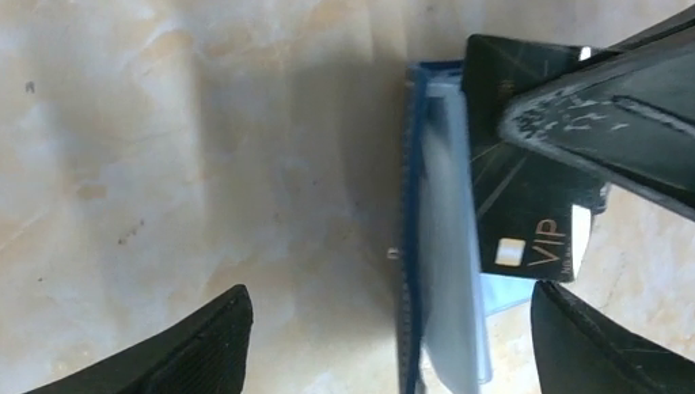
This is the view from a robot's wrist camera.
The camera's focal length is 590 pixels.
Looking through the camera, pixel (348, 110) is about 0.200 m away.
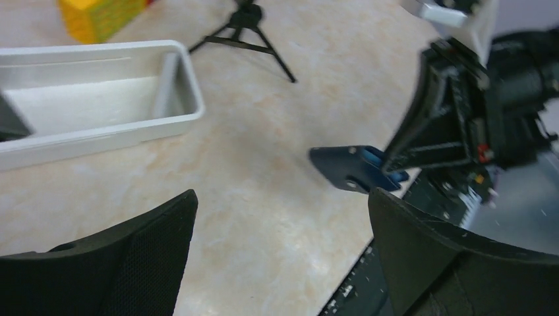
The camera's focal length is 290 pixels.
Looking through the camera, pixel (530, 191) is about 0.616 m away.
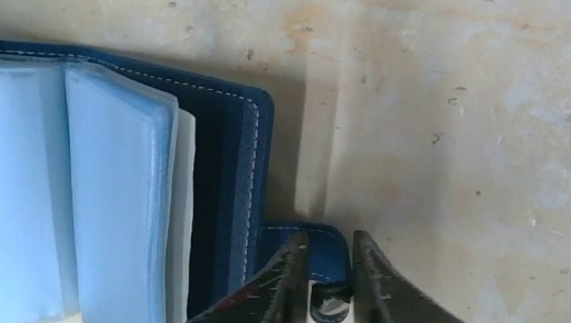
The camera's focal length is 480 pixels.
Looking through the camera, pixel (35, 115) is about 0.145 m away.
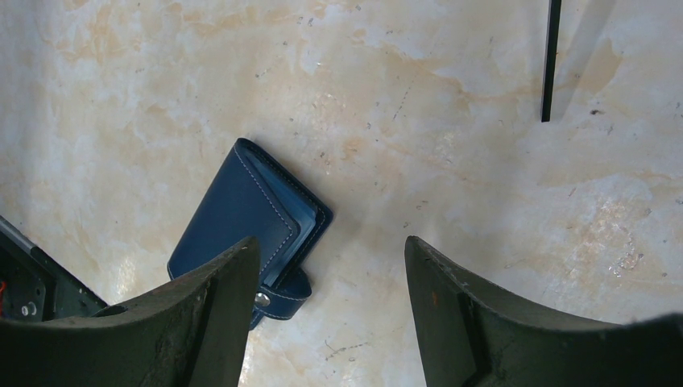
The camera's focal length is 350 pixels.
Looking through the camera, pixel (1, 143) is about 0.347 m away.
